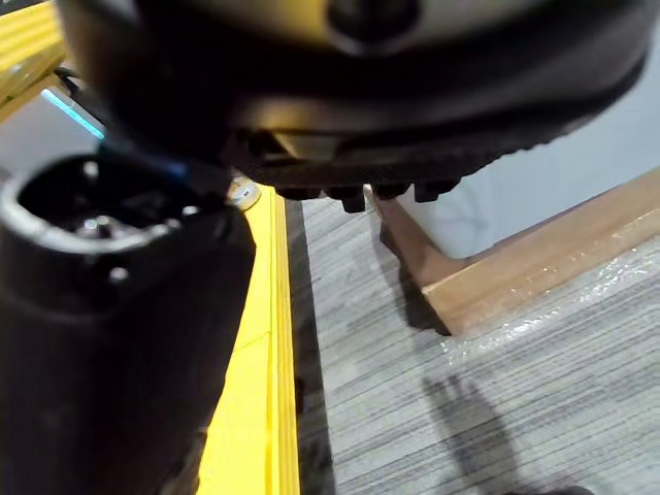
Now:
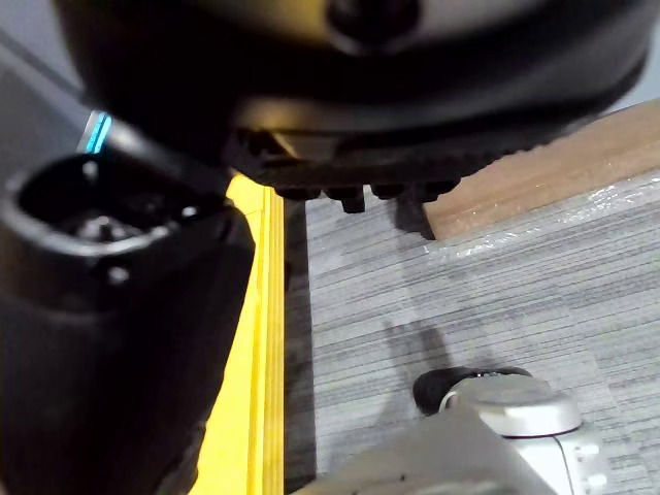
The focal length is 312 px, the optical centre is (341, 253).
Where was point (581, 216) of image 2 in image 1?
[596, 293]
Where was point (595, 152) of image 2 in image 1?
[587, 233]
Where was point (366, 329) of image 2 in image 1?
[393, 454]
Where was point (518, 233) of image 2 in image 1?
[536, 319]
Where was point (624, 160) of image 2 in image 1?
[620, 234]
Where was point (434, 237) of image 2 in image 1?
[450, 333]
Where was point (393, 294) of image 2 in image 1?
[417, 405]
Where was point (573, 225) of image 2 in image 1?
[592, 304]
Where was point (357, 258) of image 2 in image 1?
[372, 365]
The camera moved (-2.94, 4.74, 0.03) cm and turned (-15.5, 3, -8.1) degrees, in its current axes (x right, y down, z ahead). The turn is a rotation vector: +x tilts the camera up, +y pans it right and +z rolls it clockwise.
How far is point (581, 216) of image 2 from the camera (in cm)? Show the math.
Match in image 1: (596, 293)
Lens distortion: small
Without the rotation = (596, 293) rotated by (15.5, -3, 8.1) degrees = (565, 241)
Parallax in y = 241 - 216 = 25 px
Pixels from centre = 241 - 253 = -12 px
Depth = (focal length · move down - pixels from centre · move ahead) / parallax = (312 · 4.74 - (-12) · 0.03) / 25 = (1478.88 - (-0.36)) / 25 = 1479.24 / 25 = 59.2 cm
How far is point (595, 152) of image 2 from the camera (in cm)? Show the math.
Match in image 1: (587, 233)
Lens distortion: small
Without the rotation = (587, 233) rotated by (15.5, -3, 8.1) degrees = (577, 182)
Parallax in y = 182 - 152 = 30 px
Pixels from centre = 182 - 253 = -71 px
Depth = (focal length · move down - pixels from centre · move ahead) / parallax = (312 · 4.74 - (-71) · 0.03) / 30 = (1478.88 - (-2.13)) / 30 = 1481.01 / 30 = 49.4 cm
